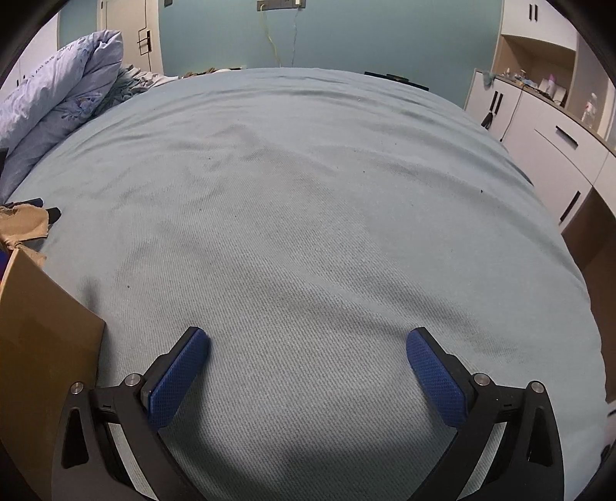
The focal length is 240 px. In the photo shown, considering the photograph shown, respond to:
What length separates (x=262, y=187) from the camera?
174 millimetres

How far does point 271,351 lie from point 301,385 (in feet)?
0.067

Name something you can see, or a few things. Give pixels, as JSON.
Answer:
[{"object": "brown cardboard box", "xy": [42, 339]}]

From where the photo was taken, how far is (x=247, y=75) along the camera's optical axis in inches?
20.91

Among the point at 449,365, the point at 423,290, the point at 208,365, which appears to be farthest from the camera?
the point at 423,290

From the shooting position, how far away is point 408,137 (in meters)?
0.262

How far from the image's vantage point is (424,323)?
112mm

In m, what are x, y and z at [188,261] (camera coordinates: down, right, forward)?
(0.001, -0.070, 0.129)

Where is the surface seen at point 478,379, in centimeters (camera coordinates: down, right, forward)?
(4.2, 6.1, 6.2)

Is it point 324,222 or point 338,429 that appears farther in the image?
point 324,222

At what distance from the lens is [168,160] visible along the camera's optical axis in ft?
0.670

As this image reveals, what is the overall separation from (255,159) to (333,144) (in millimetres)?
82

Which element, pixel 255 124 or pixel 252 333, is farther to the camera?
pixel 255 124

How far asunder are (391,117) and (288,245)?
0.304 meters

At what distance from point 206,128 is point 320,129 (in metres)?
0.145

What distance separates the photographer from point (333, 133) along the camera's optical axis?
0.809 ft

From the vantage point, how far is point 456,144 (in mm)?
273

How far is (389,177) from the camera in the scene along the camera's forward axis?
0.194 meters
